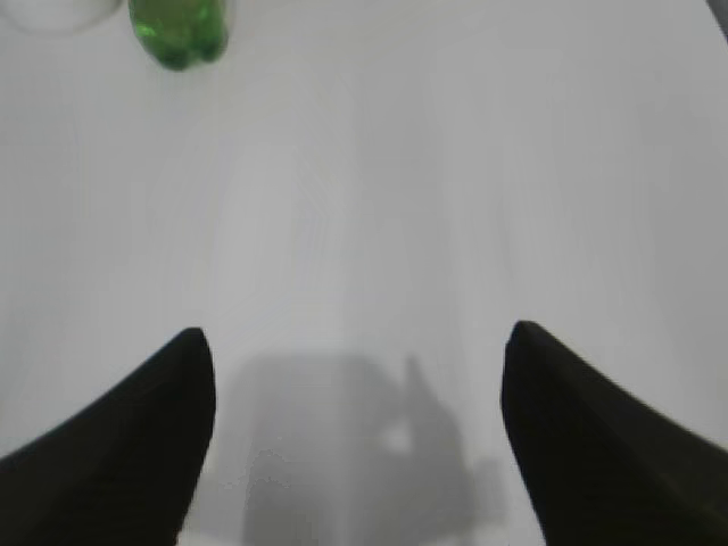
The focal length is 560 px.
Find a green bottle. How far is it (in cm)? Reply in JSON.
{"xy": [183, 33], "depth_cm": 36.4}
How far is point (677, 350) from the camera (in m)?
0.29
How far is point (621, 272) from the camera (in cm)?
31.1
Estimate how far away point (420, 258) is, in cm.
31.4
